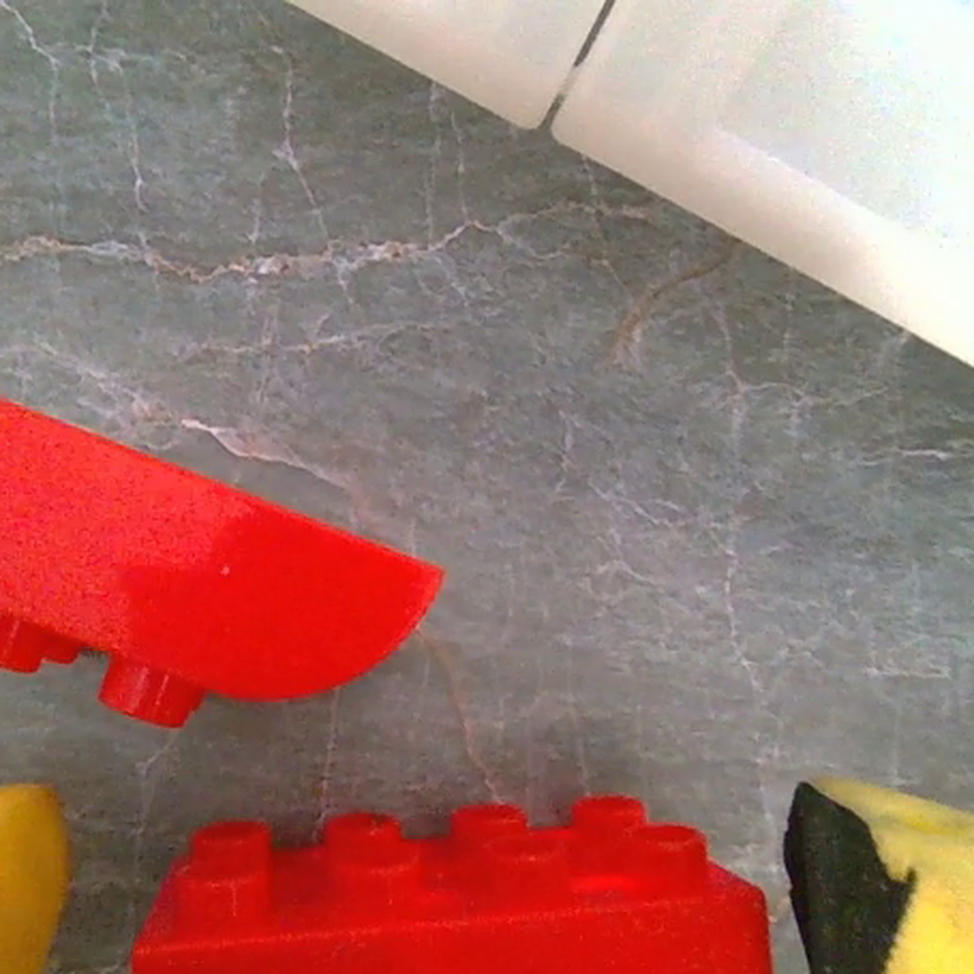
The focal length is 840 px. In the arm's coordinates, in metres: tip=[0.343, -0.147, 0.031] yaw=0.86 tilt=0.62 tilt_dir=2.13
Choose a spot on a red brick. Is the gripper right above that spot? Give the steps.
Red brick: at (450, 930)
Spot straight below the gripper: (417, 827)
Gap right in the picture ≈ 0.001 m
Gap up in the picture ≈ -0.006 m
Picture right, in the arm's axes = (cos(yaw), sin(yaw)) = (cos(0.86), sin(0.86)) = (0.652, 0.758)
Picture up, in the arm's axes = (-sin(yaw), cos(yaw)) = (-0.758, 0.652)
Move = gap right * picture right + gap up * picture up = 0.001 * (0.652, 0.758) + (-0.006) * (-0.758, 0.652) = (0.005, -0.003) m
Goal = tip + move = (0.343, -0.147) + (0.005, -0.003) = (0.348, -0.150) m
Distance to move = sqrt(0.005^2 + (-0.003)^2) = 0.006 m
Lined up (within 0.02 m)? 0.006 < 0.02, so yes
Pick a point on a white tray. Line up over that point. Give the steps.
White tray: at (848, 129)
Spot straight below the gripper: (417, 827)
Gap right in the picture ≈ 0.044 m
Gap up in the picture ≈ 0.075 m
Picture right, in the arm's axes = (cos(yaw), sin(yaw)) = (cos(0.86), sin(0.86)) = (0.652, 0.758)
Picture up, in the arm's axes = (-sin(yaw), cos(yaw)) = (-0.758, 0.652)
Move = gap right * picture right + gap up * picture up = 0.044 * (0.652, 0.758) + 0.075 * (-0.758, 0.652) = (-0.028, 0.082) m
Goal = tip + move = (0.343, -0.147) + (-0.028, 0.082) = (0.315, -0.065) m
Distance to move = sqrt((-0.028)^2 + 0.082^2) = 0.087 m
Lined up before moving (within 0.02 m)? 0.087 >= 0.02, so no
